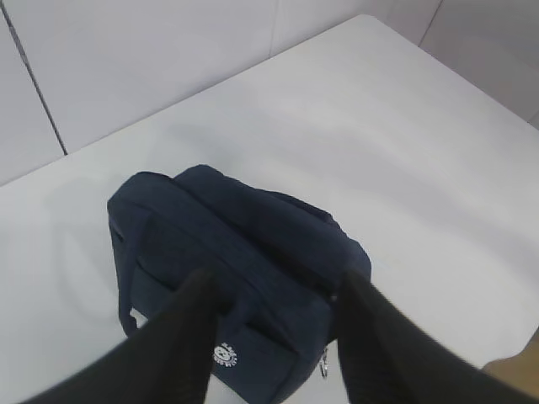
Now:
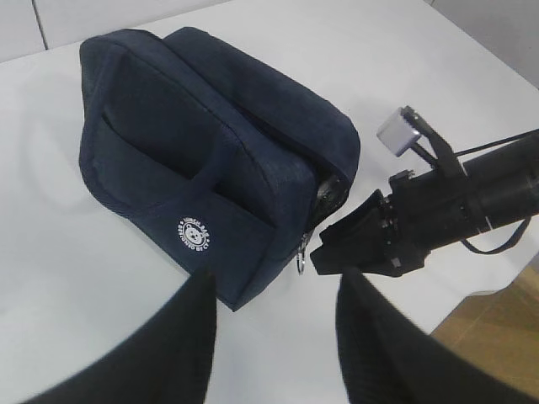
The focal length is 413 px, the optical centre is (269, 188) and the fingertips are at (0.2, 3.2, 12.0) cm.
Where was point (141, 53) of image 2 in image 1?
[165, 215]
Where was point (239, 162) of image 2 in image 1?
[262, 312]
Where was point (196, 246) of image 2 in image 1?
[225, 362]
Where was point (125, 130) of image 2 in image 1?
[153, 270]
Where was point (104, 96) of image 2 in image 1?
[136, 250]
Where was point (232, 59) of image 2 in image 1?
[247, 197]
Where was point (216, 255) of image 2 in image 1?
[244, 370]
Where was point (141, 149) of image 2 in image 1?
[169, 285]
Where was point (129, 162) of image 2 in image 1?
[158, 296]
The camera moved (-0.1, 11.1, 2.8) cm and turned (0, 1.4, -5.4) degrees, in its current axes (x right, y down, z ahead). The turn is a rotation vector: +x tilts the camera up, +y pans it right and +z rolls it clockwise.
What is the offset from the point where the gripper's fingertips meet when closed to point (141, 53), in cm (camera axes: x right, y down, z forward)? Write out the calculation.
Match in image 1: (165, 215)
Lens distortion: small
Without the rotation = (165, 215) rotated by (0, -1.4, 5.4) degrees = (152, 205)
Disparity in y = 205 - 53 = 152 px
Pixels from centre = 205 - 188 = 17 px
Depth = (focal length · move down - pixels from centre · move ahead) / disparity = (413 · 11.1 - 17 · 2.8) / 152 = (4584.3 - 47.6) / 152 = 4536.7 / 152 = 29.8 cm
Right of the camera ≈ -9.1 cm
Down from the camera ≈ -9.6 cm
From the fingertips = (right, down, depth) - fingertips = (-9.1, -9.6, 29.8) - (0.2, 3.2, 12.0) = (-9.3, -12.8, 17.8) cm
Would the fingertips close on that exact spot? no
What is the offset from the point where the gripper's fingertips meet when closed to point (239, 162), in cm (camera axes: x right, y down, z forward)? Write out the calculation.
Match in image 1: (262, 312)
Lens distortion: small
Without the rotation = (262, 312) rotated by (0, -1.4, 5.4) degrees = (240, 310)
Disparity in y = 310 - 162 = 148 px
Pixels from centre = 310 - 188 = 122 px
Depth = (focal length · move down - pixels from centre · move ahead) / disparity = (413 · 11.1 - 122 · 2.8) / 148 = (4584.3 - 341.6) / 148 = 4242.7 / 148 = 28.7 cm
Right of the camera = (x - centre x) · depth / focal length = (239 - 269) · 28.7 / 413 = -2.1 cm
Down from the camera = (y - centre y) · depth / focal length = (162 - 188) · 28.7 / 413 = -1.8 cm
From the fingertips = (right, down, depth) - fingertips = (-2.1, -1.8, 28.7) - (0.2, 3.2, 12.0) = (-2.3, -5.0, 16.7) cm
Would the fingertips close on that exact spot? no
